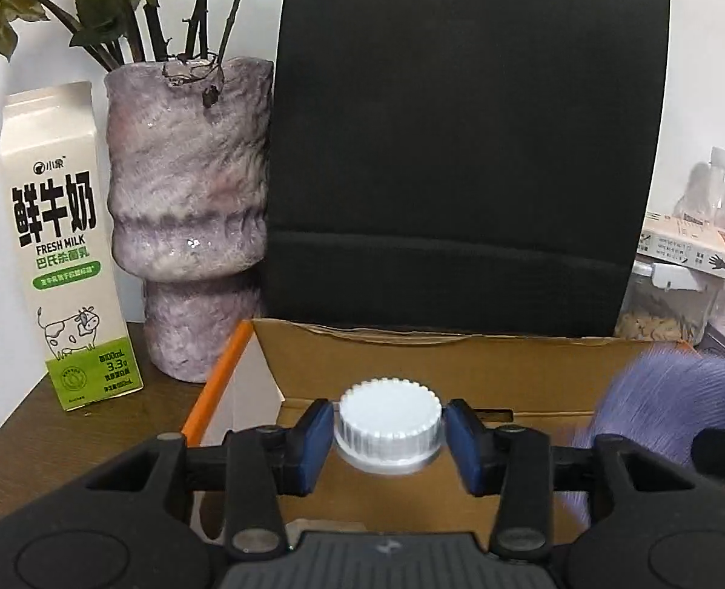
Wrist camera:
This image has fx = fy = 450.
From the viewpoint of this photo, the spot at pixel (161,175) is 25.8 cm away.
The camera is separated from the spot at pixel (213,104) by 25.0 cm.
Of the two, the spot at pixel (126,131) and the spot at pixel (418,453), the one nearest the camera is the spot at pixel (418,453).
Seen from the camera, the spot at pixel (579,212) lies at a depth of 26.7 cm.
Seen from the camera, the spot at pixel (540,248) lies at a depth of 28.0 cm.
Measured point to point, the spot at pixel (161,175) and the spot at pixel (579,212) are 26.8 cm apart.
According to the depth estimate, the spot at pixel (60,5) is 21.3 cm from the camera.
